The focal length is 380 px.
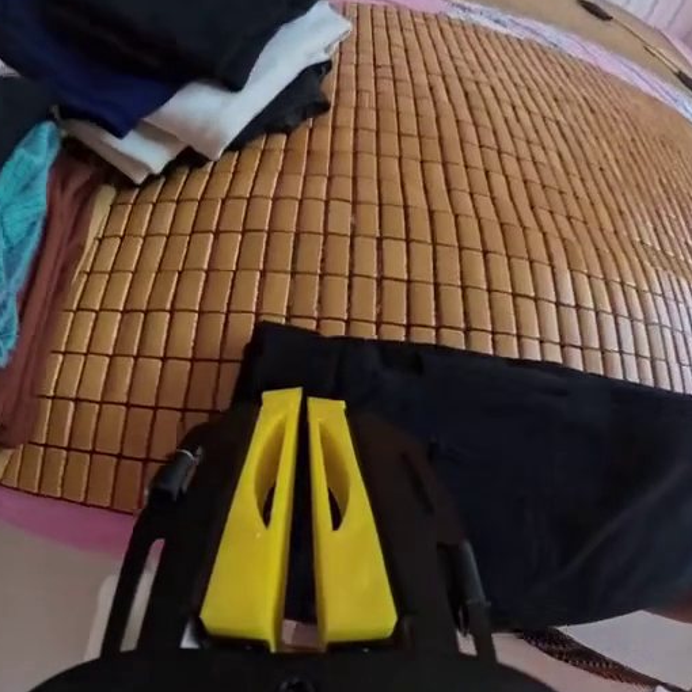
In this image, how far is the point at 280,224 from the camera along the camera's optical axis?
334mm

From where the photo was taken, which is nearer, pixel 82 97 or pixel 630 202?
pixel 82 97

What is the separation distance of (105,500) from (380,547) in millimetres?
259

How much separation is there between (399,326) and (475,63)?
0.506 meters

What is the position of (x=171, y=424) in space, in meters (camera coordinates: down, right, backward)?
(0.057, -0.130, -0.262)

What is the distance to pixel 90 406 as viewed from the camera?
0.259m

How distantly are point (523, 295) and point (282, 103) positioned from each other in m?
0.298

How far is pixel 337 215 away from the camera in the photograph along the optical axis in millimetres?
343

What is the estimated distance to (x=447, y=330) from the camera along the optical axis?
12.24 inches

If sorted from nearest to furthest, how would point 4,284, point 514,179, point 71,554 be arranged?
point 4,284 → point 71,554 → point 514,179

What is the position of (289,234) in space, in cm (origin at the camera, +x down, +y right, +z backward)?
(-10.0, -4.8, -33.1)

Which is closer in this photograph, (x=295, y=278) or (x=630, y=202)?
(x=295, y=278)

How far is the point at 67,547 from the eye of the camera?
0.240m

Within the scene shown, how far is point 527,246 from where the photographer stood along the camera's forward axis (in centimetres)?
35.7

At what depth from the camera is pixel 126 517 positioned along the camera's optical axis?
0.235 metres

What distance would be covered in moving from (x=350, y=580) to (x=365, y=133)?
435mm

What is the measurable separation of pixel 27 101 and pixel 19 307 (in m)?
0.154

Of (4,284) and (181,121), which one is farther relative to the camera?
(181,121)

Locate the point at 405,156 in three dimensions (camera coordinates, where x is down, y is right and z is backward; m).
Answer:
(-0.204, 0.066, -0.389)

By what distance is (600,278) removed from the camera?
35.8 cm

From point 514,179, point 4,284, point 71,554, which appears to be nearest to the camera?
point 4,284

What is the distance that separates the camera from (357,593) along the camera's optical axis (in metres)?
0.061

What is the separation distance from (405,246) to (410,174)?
10.0 cm
